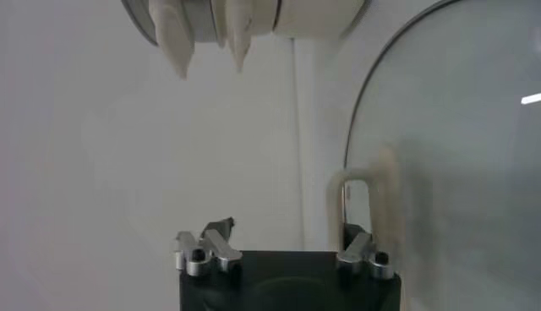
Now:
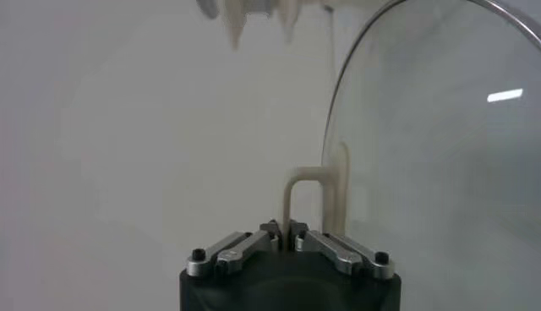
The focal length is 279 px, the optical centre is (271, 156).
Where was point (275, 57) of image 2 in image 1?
[236, 80]
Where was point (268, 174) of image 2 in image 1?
[229, 200]
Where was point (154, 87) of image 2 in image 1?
[106, 110]
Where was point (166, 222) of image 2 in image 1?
[119, 255]
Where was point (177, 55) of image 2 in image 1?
[133, 77]
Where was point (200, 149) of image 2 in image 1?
[157, 175]
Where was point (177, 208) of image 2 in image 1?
[131, 239]
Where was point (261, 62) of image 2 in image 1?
[221, 85]
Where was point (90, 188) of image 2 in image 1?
[29, 221]
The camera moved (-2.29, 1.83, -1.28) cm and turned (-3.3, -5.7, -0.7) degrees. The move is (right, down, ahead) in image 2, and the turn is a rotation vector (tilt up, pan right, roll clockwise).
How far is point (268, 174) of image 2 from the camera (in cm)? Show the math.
In image 1: (229, 200)
Lens distortion: small
Without the rotation = (229, 200) rotated by (3.3, 5.7, 0.7) degrees = (257, 183)
Parallax in x = 257 − 268 = -11 px
Pixels from centre = 257 − 271 = -14 px
Depth = (focal length × move right − pixels from centre × move ahead) ÷ parallax = (279 × (-2.29) − (-14) × (-1.28)) ÷ (-11) = (-638.91 − 17.92) ÷ (-11) = -656.83 ÷ (-11) = 59.7 cm
